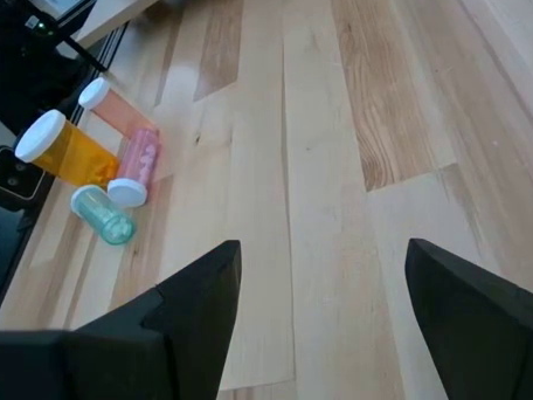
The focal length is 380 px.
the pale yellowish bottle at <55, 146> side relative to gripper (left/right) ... left
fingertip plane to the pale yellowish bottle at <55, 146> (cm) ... 17.4
